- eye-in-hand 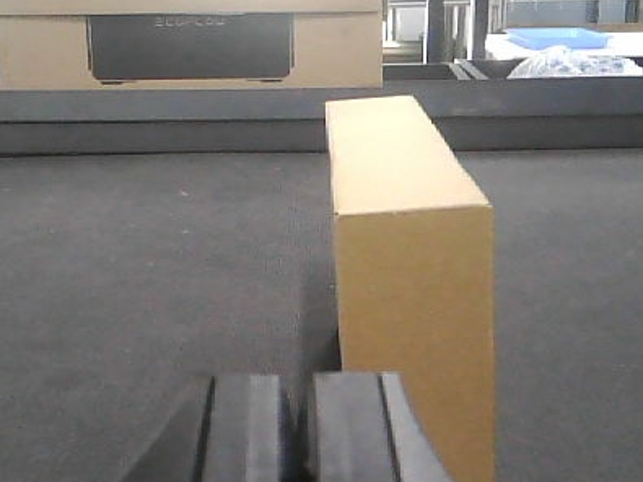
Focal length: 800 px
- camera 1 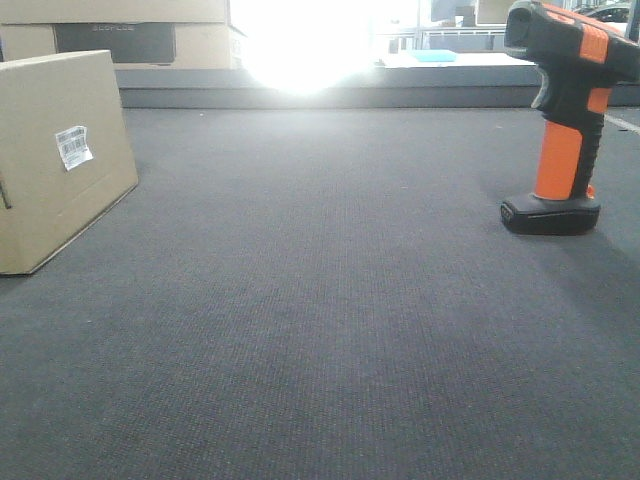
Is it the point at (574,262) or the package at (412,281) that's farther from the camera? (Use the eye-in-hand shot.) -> The point at (574,262), by depth.
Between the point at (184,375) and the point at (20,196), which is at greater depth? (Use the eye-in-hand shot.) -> The point at (20,196) is deeper.
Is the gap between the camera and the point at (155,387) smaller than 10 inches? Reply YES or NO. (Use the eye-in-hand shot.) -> NO
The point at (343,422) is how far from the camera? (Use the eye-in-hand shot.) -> About 3.9 inches.
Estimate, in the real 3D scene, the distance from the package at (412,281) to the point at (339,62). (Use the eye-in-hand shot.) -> I'd say 27.9 inches.
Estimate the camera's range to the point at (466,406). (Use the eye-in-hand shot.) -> 12.9 inches or so.
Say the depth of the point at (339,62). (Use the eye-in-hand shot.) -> 37.7 inches or so.
